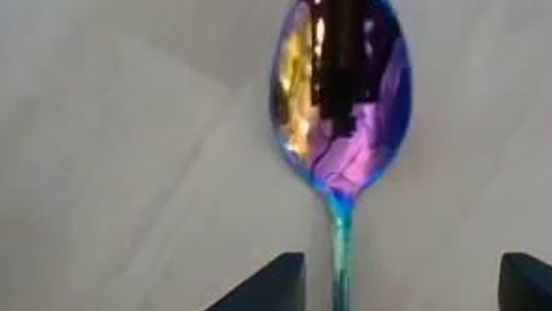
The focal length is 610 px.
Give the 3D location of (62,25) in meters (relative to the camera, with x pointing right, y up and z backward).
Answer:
(-0.059, 0.036, -0.178)

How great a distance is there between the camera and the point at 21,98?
6.79 inches

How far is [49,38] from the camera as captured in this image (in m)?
0.177

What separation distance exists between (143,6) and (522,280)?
13.2 cm

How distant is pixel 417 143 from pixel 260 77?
48 millimetres

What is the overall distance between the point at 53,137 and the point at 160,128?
0.028 m

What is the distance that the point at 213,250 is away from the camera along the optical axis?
16.2 cm

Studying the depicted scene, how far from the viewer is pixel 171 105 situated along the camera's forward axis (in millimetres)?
172

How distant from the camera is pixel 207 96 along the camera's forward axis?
6.79 inches

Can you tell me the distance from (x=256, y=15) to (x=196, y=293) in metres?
0.080

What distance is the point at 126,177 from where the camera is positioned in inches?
6.57

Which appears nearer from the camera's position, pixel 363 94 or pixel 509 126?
pixel 363 94

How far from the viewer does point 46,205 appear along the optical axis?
0.541 feet

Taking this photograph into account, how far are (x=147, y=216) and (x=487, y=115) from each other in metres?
0.099

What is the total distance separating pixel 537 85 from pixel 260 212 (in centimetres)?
9.0

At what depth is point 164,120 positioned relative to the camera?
0.171m

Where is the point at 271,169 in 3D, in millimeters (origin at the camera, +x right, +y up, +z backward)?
(-1, -4, -167)

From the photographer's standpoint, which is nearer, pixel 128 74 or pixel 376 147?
pixel 376 147

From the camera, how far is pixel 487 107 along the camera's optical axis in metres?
0.171

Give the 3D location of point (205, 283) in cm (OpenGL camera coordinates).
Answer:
(-1.8, -3.3, -16.0)
